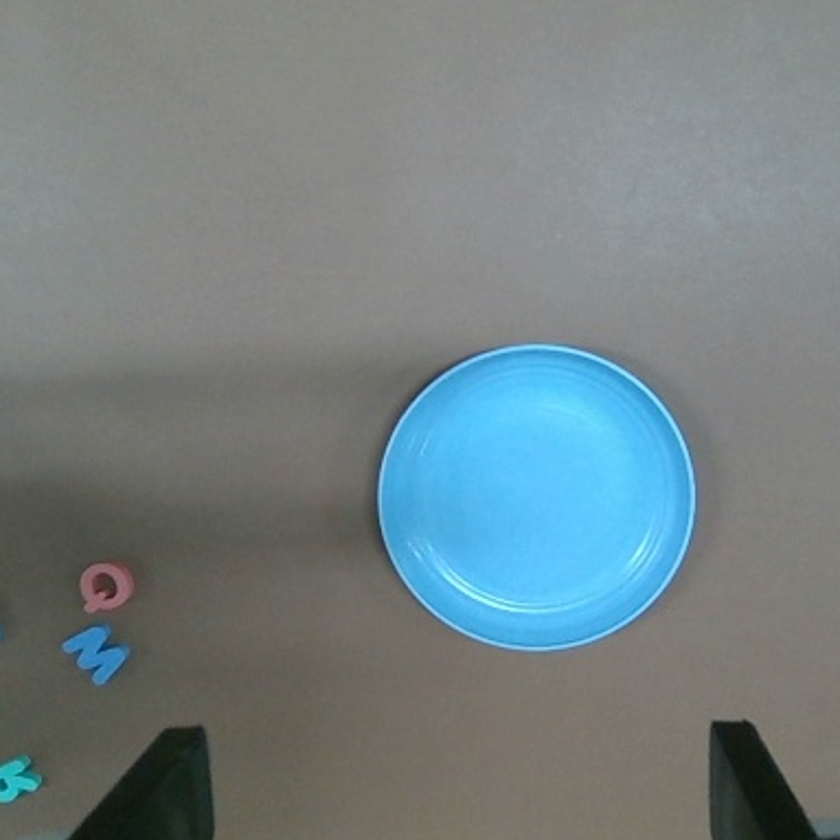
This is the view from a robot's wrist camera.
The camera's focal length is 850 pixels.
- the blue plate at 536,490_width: 198 mm.
